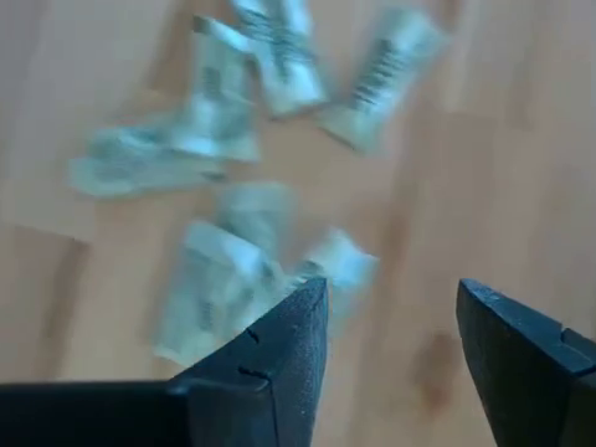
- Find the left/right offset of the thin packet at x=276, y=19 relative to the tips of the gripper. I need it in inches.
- Left: 1.8 in.
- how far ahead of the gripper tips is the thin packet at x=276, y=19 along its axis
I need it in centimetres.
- ~9.3 cm.
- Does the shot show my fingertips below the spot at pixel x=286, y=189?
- Yes.
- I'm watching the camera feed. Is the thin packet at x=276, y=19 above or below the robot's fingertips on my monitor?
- Above.
